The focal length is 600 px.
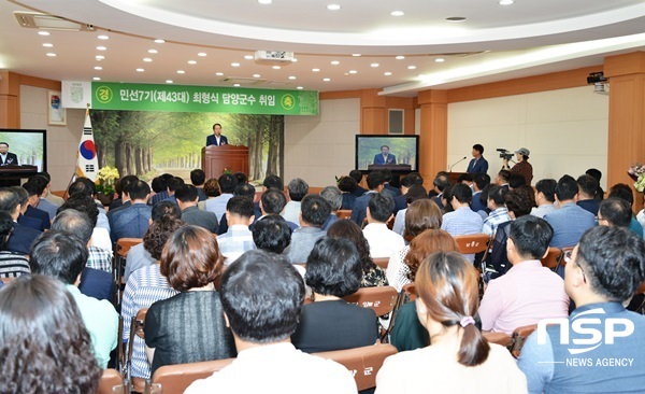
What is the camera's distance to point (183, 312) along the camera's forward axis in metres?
2.43

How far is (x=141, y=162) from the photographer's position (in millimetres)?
16750

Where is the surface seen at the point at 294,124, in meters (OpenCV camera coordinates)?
(-0.84, -2.13, 17.70)

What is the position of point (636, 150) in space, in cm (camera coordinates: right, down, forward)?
(495, -74, 948)

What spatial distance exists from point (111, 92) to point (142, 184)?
9515mm

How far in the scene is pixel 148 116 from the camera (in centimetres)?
1686

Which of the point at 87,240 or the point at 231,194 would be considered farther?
the point at 231,194

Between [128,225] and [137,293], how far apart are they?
2748mm

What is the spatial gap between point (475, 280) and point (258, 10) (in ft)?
21.7

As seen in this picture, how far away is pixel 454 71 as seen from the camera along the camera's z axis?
13.2 meters

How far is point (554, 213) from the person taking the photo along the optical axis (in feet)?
17.0

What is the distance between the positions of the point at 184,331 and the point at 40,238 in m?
0.91

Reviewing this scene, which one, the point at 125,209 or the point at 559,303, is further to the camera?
the point at 125,209

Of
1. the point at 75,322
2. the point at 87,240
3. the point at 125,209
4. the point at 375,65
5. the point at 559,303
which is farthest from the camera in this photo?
the point at 375,65

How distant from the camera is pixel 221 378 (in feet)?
4.97

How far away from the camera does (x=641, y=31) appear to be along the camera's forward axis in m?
7.97

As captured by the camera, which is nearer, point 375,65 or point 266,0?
point 266,0

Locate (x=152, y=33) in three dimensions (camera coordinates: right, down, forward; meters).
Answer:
(-2.37, -2.26, 8.37)

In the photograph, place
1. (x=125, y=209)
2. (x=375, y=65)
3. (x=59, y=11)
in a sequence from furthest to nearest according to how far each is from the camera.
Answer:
(x=375, y=65) → (x=59, y=11) → (x=125, y=209)

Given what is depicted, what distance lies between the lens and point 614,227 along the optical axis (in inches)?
80.5

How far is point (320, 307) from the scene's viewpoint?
2.47 meters

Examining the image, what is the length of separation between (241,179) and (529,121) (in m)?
6.87

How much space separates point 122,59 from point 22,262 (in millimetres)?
8482
